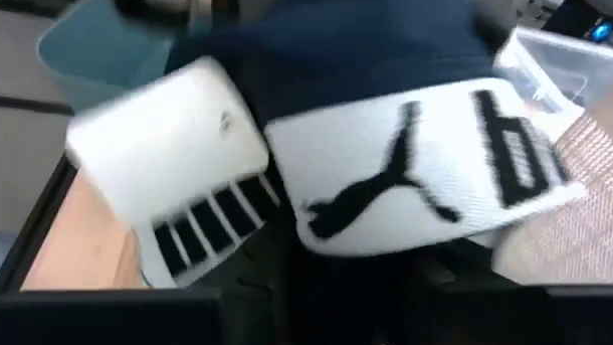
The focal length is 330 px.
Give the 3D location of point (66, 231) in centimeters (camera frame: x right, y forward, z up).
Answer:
(-21.2, 28.6, -5.2)

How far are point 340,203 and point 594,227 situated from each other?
0.256 meters

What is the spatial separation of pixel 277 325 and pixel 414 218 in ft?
0.122

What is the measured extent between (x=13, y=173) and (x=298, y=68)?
1507mm

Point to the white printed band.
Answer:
(408, 179)

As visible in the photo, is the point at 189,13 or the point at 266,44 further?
the point at 189,13

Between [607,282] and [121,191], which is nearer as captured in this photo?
[121,191]

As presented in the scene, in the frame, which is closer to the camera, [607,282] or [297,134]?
[297,134]

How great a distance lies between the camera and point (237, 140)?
0.088 m

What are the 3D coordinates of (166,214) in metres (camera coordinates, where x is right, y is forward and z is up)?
(-0.038, 0.089, -0.011)

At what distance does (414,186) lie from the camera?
0.066 metres

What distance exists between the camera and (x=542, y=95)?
0.369 m

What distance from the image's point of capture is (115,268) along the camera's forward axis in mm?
276

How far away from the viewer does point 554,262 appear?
0.259 meters

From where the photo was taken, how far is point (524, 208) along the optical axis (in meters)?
0.066

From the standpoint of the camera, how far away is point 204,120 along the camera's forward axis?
87mm

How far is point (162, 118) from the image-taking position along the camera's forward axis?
0.285 feet

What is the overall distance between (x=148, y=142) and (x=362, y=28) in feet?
0.204
